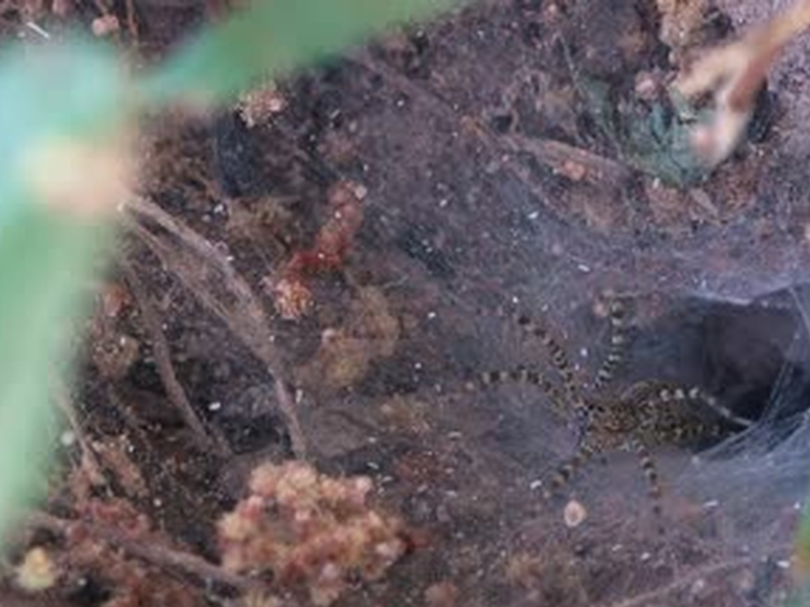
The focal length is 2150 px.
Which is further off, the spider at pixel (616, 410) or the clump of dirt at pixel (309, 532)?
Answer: The spider
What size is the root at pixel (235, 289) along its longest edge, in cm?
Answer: 4.5 centimeters
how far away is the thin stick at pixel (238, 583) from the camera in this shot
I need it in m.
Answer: 0.272 meters
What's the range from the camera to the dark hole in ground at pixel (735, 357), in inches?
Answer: 14.0 inches
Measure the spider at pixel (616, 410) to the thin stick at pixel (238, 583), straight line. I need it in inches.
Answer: 3.4 inches
